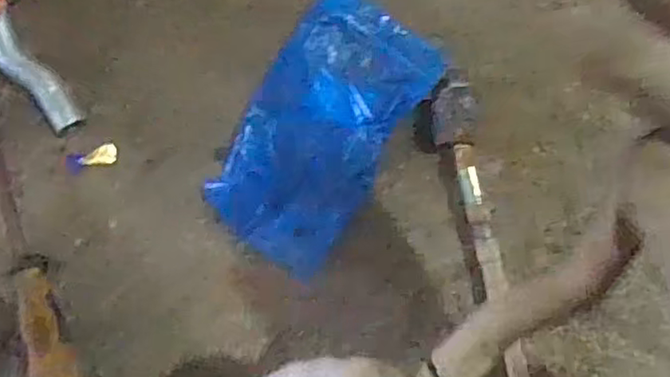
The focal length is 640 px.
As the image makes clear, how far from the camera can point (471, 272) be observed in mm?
458

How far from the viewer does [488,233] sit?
0.450 meters

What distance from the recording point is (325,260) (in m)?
0.467

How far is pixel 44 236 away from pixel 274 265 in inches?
6.77

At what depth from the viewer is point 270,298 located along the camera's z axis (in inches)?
18.40

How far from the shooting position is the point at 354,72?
1.524ft

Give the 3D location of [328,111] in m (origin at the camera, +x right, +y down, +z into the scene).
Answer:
(-0.005, -0.056, 0.465)

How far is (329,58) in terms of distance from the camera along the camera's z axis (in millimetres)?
463

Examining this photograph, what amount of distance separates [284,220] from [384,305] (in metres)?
0.096

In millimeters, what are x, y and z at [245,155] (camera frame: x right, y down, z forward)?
(-66, -24, 464)

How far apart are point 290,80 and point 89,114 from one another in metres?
0.152

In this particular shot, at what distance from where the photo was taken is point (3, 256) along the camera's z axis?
0.470m

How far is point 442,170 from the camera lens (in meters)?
0.466

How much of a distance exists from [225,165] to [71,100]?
123 mm

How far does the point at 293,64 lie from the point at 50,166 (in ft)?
0.647

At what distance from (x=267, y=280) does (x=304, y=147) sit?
0.334 feet

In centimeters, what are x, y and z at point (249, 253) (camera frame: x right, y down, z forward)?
(-6.3, 4.8, 46.9)

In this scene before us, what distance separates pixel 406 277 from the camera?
463 millimetres
